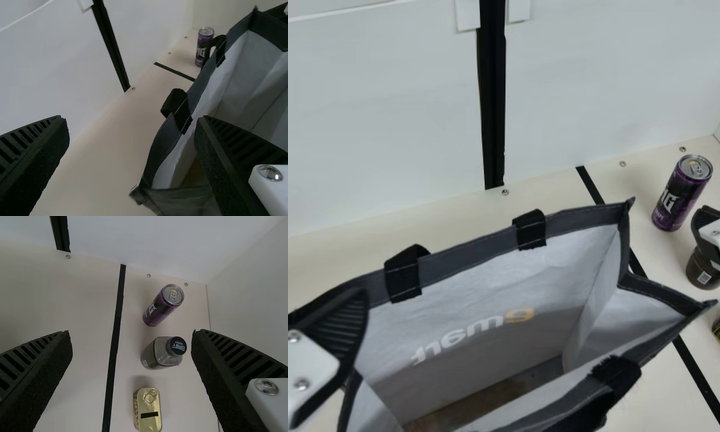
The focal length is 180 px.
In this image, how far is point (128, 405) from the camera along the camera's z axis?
1.434 ft

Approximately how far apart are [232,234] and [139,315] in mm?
328

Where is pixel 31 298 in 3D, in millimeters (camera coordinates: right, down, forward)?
(-293, -65, 455)

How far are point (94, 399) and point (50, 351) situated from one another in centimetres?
38.2

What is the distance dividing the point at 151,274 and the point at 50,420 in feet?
1.611

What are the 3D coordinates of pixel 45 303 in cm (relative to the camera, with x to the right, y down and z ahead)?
(-25.9, -5.2, 46.2)

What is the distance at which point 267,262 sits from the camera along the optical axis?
424mm

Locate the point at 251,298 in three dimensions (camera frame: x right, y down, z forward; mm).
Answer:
(279, -67, 456)

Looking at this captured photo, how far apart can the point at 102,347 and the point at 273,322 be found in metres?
0.411

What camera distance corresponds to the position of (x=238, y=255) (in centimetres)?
51.6

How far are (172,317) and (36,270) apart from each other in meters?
0.416

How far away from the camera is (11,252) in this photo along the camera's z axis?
1.581 feet

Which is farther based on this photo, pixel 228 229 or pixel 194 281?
pixel 194 281

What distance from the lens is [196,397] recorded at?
0.498 meters

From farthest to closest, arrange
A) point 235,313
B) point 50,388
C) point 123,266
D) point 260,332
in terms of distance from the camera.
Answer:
point 123,266
point 235,313
point 260,332
point 50,388

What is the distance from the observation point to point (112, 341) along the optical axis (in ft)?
1.574

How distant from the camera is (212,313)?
23.50 inches

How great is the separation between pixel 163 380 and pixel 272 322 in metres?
0.298

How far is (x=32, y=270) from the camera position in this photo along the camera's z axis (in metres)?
0.481

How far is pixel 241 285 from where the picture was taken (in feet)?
1.620

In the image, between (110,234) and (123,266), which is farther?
(123,266)

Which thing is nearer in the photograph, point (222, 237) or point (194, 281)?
point (222, 237)

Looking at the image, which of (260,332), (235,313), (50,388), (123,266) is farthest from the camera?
(123,266)
